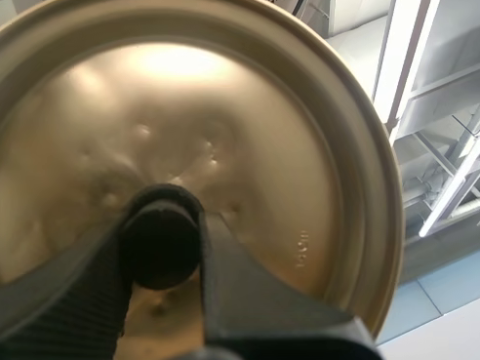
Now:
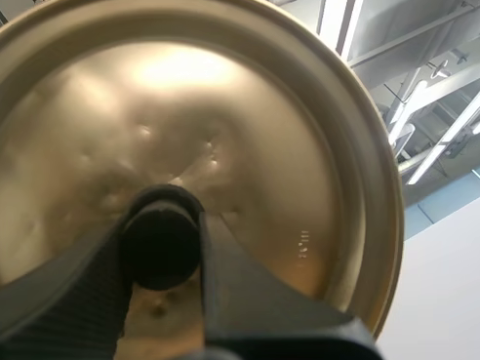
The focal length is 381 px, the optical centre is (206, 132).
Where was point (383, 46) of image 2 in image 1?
[452, 75]
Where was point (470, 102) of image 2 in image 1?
out of view
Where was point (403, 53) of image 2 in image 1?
[474, 82]
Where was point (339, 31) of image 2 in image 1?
[403, 60]
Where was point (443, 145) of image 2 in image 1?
out of view
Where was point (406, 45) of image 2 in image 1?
[478, 74]
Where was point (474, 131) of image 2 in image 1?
out of view
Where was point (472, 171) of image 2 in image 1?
out of view
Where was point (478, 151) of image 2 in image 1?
out of view
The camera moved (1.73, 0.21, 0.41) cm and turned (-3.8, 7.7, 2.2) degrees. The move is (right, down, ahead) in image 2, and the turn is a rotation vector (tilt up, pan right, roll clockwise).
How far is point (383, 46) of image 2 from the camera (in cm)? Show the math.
In image 1: (452, 75)
Lens distortion: small
Without the rotation = (452, 75) rotated by (3.8, -7.7, -2.2) degrees = (385, 46)
Parallax in x = 385 − 383 = 2 px, too small to triangulate
Depth ≈ 255.5 cm
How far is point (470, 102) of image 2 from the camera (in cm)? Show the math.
In image 1: out of view, so can't triangulate
Depth ≈ 384.9 cm
